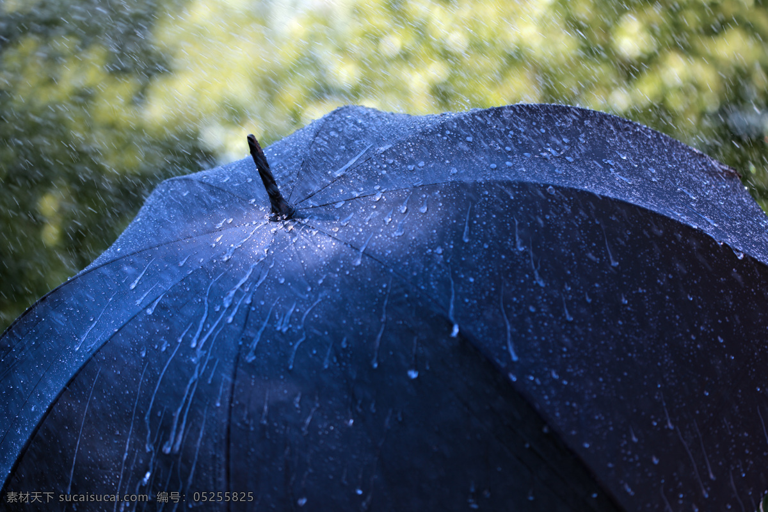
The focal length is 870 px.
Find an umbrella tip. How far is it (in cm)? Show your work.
Position in the image: (269, 180)
Opposite edges: (248, 134), (287, 218)
Apparent span = sqrt((287 - 248)^2 + (218 - 134)^2) = 93 px
Real span: about 7.0 cm
Distance from the camera = focal length * real span / apparent span = 870 * 7.0 / 93 = 65.5 cm
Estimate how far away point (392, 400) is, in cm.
60.1
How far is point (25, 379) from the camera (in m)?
0.753
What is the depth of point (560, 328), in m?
0.607
